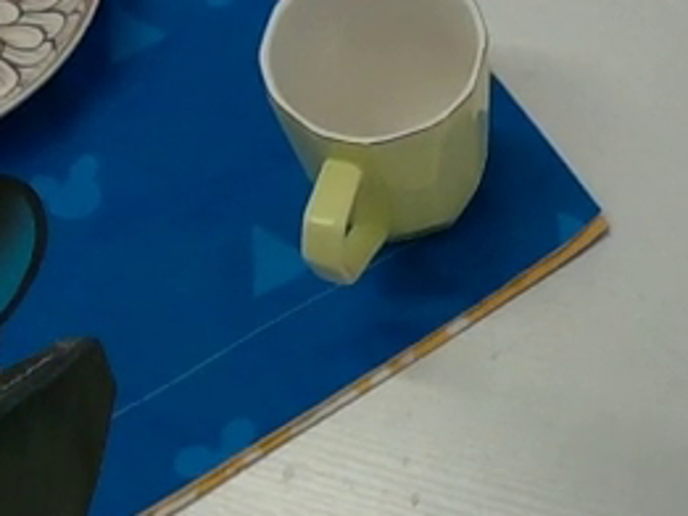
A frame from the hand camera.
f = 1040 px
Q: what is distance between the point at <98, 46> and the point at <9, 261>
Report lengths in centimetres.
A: 12.1 cm
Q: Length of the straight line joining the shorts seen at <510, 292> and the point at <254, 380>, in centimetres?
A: I don't see the shorts anywhere in the frame.
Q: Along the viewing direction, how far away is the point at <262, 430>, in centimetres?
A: 43.2 cm
